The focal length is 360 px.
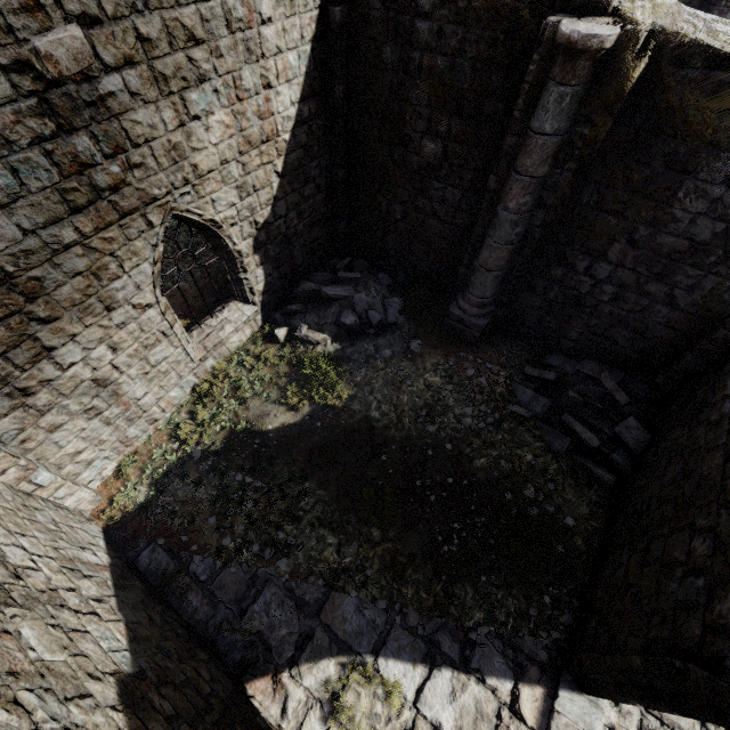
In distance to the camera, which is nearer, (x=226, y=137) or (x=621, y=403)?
(x=226, y=137)

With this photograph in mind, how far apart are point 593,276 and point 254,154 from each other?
7.07 meters

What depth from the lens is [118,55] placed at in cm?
447

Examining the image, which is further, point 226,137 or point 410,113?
point 410,113

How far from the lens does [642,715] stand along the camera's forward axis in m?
5.72

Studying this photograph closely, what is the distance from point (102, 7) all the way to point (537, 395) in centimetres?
950

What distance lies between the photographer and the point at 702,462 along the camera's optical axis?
5609 mm

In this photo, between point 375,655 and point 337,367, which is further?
point 337,367

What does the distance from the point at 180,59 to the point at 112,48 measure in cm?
90

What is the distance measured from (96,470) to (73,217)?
4981 mm

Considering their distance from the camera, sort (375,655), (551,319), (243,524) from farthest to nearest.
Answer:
(551,319) → (243,524) → (375,655)

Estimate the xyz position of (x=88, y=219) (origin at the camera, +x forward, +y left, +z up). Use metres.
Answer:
(5.05, 3.83, 2.01)

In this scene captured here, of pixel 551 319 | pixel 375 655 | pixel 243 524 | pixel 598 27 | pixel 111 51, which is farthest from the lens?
pixel 551 319

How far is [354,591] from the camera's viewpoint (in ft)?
21.6

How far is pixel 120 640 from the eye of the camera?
167 inches

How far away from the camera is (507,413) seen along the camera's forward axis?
846cm

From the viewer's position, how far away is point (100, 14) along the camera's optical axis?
4.19 metres

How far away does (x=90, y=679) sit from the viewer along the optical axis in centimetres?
319

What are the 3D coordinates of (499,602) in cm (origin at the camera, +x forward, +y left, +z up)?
(652, -240, -425)

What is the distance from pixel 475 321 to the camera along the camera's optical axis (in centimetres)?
884

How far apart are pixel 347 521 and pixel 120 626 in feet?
12.5

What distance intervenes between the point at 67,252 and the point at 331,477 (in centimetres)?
582

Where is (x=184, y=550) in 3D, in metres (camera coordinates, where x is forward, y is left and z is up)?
(6.93, 3.43, -3.52)
